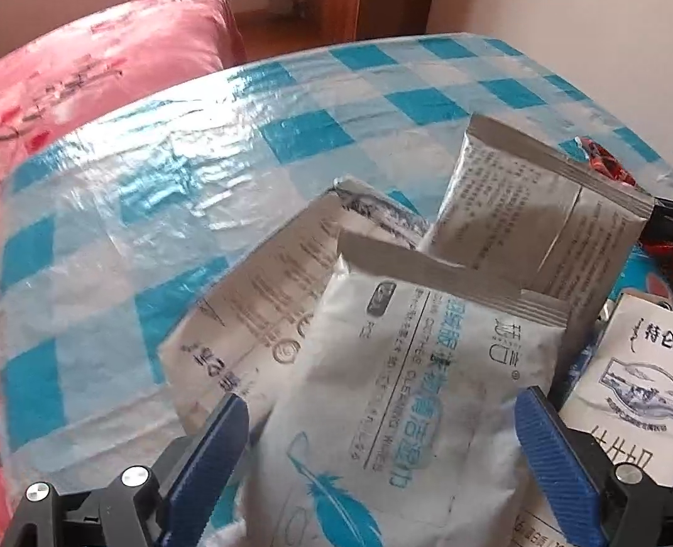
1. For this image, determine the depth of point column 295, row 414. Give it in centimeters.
12 cm
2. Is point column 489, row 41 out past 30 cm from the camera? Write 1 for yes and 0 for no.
1
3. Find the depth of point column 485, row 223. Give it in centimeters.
15 cm
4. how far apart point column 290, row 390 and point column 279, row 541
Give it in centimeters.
5 cm
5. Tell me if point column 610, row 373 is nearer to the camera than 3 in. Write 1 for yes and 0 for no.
0
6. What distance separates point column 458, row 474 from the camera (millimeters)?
100 mm
